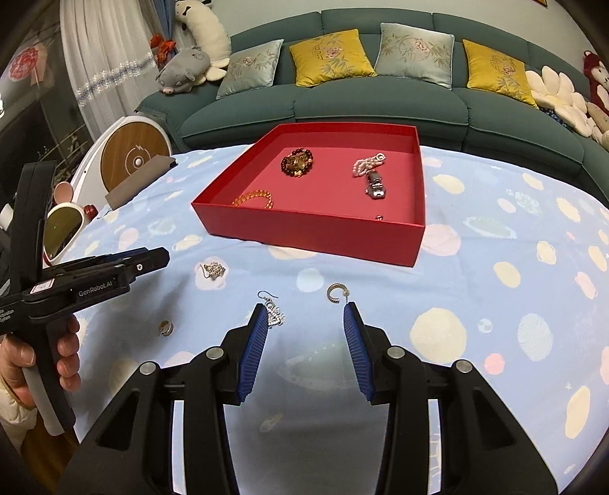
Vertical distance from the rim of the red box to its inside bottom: 1.9 inches
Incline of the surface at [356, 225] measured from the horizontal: 88°
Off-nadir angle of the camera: 43°
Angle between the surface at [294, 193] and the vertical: 89°
